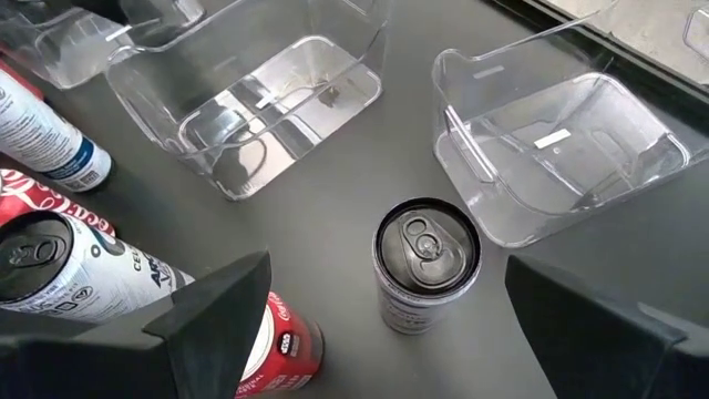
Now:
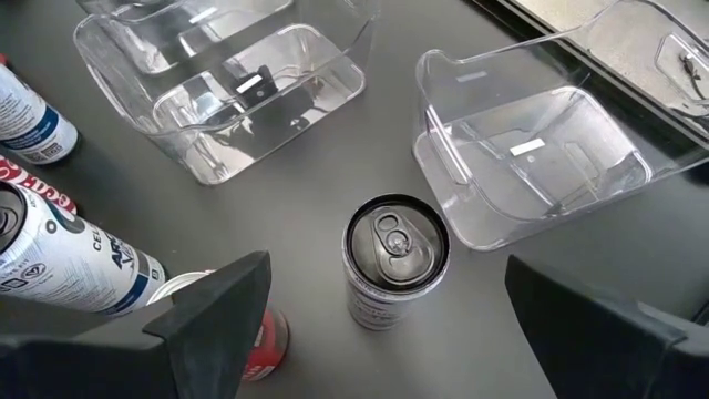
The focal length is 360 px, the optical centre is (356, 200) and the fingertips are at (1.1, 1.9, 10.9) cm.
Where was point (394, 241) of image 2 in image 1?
[424, 245]
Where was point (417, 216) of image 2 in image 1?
[445, 219]
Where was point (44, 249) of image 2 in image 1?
[91, 273]
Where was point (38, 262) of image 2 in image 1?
[86, 285]
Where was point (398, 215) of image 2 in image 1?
[426, 219]
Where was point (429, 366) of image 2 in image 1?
[466, 369]
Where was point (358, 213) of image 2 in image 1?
[386, 219]
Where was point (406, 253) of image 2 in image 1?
[436, 256]
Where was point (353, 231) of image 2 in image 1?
[383, 237]
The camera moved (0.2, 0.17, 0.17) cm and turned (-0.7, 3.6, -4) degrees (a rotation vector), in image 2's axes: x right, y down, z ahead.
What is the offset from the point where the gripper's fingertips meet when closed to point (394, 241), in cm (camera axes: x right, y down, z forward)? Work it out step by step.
Match in image 1: (424, 245)
Lens distortion: small
Corrected for the turn = (424, 245) rotated by (0.7, -3.6, 4) degrees = (398, 244)
Parallax in x = 398 - 394 = 4 px, too small to triangulate
Depth by eye ≈ 18.3 cm
Right of the camera = (x - centre x) * depth / focal length = (394 - 356) * 18.3 / 360 = 1.9 cm
Down from the camera = (y - centre y) * depth / focal length = (241 - 200) * 18.3 / 360 = 2.1 cm
From the fingertips = (right, down, depth) - fingertips = (1.9, 2.1, 18.3) - (1.1, 1.9, 10.9) = (0.8, 0.2, 7.4) cm
Between the fingers? no
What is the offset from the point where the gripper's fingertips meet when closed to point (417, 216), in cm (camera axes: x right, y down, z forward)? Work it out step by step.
Match in image 1: (445, 219)
Lens distortion: small
Corrected for the turn = (445, 219) rotated by (0.7, -3.6, 4) degrees = (420, 220)
Parallax in y = 220 - 216 = 4 px, too small to triangulate
Depth by eye ≈ 19.0 cm
Right of the camera = (x - centre x) * depth / focal length = (417 - 356) * 19.0 / 360 = 3.2 cm
Down from the camera = (y - centre y) * depth / focal length = (216 - 200) * 19.0 / 360 = 0.8 cm
From the fingertips = (right, down, depth) - fingertips = (3.2, 0.8, 19.0) - (1.1, 1.9, 10.9) = (2.1, -1.1, 8.1) cm
Between the fingers? no
